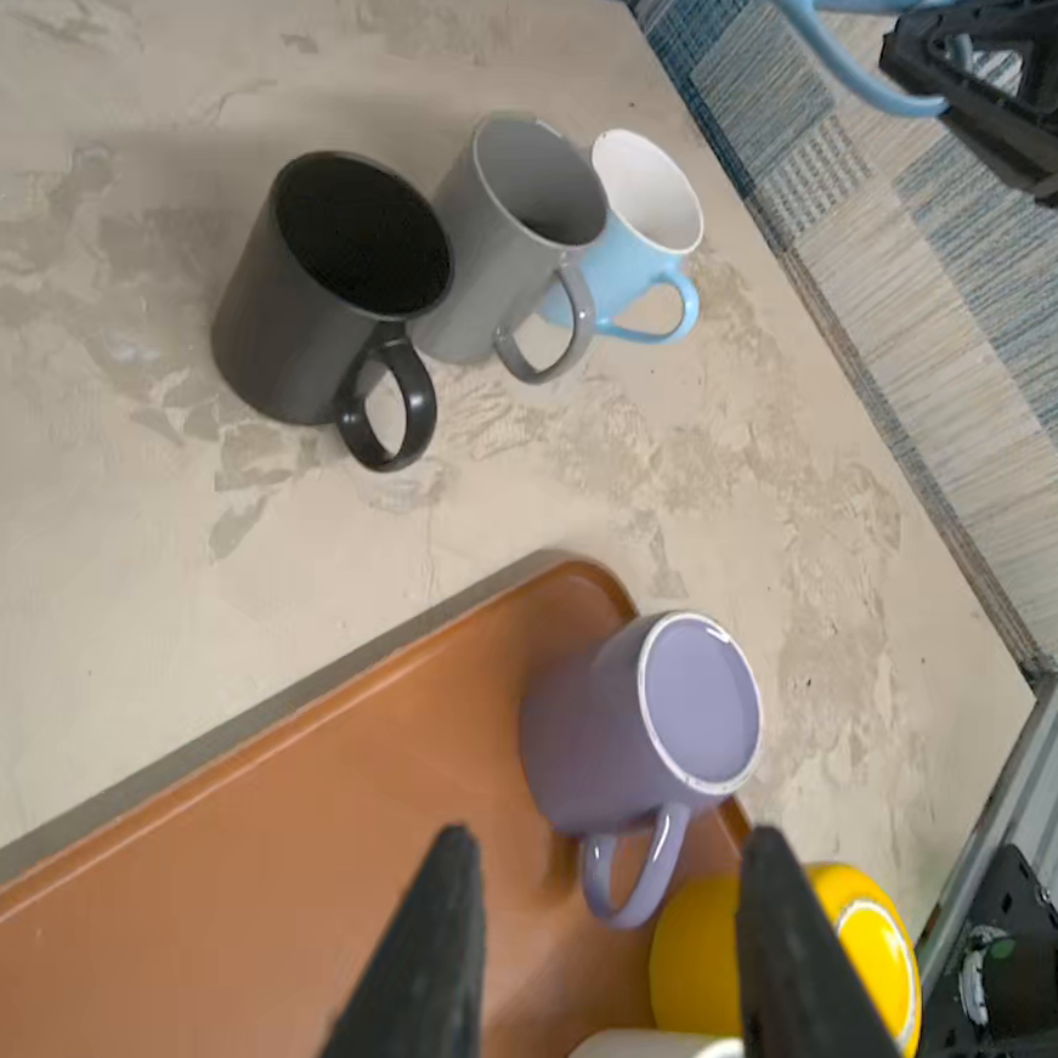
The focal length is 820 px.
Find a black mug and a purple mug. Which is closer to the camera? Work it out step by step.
Black mug: at (349, 247), depth ≈ 40.3 cm
Purple mug: at (640, 718), depth ≈ 33.6 cm
Compare the depths: 33.6 < 40.3
Closer to the camera: purple mug
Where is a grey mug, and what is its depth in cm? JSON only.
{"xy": [527, 181], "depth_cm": 44.7}
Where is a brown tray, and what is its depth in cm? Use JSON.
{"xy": [106, 1017], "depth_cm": 26.5}
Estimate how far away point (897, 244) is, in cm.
74.3
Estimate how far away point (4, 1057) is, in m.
0.247
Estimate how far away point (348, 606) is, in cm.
37.4
